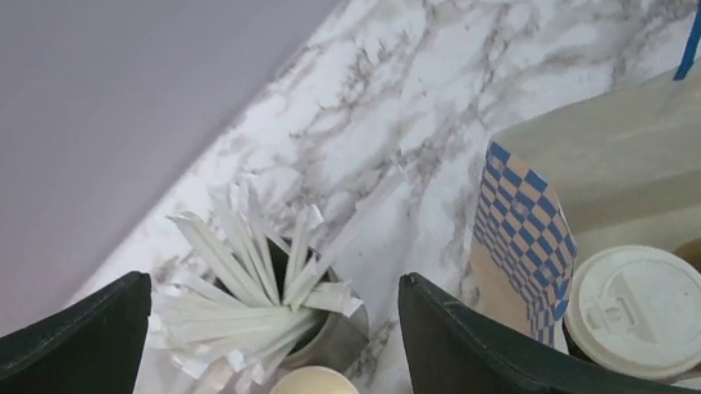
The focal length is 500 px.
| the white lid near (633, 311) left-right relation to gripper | right |
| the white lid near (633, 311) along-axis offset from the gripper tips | 3 inches |
